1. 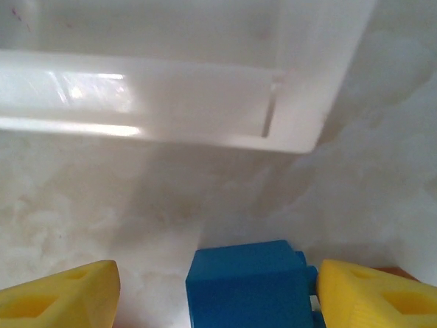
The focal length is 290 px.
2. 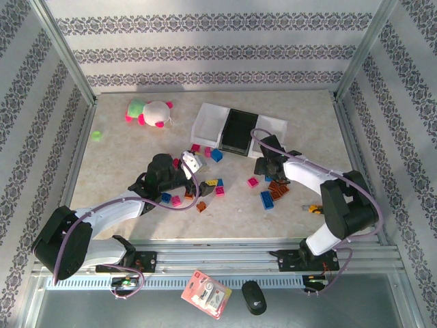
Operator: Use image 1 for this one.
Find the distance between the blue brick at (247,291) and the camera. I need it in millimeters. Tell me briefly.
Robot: Looks like 91 millimeters.
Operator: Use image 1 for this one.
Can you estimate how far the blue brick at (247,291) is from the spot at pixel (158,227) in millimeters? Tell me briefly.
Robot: Just about 50 millimeters.
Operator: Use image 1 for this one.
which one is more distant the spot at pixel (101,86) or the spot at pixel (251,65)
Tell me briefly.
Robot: That's the spot at pixel (251,65).
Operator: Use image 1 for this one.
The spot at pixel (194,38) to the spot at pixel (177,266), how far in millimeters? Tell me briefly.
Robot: 96 millimeters
